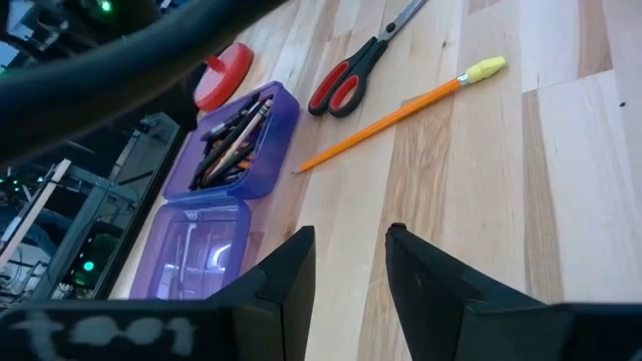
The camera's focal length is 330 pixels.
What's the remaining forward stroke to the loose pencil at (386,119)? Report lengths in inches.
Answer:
6.9 in
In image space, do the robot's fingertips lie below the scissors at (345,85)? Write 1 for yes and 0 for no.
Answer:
1
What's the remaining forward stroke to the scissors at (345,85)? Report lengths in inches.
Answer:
9.7 in
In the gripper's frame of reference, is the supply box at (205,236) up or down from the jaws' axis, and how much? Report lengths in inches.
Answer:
down by 5.2 in
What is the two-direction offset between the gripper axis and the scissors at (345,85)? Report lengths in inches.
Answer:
right by 0.5 in, up by 1.4 in
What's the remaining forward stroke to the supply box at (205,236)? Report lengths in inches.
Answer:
9.4 in
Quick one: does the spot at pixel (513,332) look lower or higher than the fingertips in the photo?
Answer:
lower
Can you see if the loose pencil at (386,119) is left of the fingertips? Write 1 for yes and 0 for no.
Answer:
0
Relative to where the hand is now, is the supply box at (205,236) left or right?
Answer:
left
